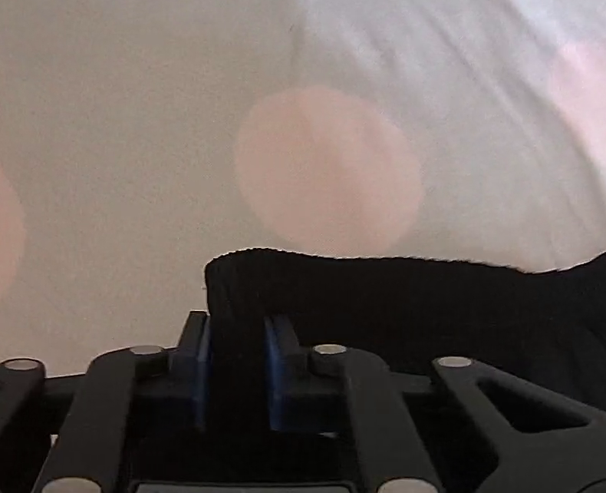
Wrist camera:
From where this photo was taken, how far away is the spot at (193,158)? 20.7 centimetres
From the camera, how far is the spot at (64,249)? 19.0 centimetres
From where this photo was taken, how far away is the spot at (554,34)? 25.3 centimetres
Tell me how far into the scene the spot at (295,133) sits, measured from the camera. 21.6 centimetres
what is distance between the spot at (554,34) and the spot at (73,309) 25.0 centimetres
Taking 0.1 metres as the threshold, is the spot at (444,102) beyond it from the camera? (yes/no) Yes
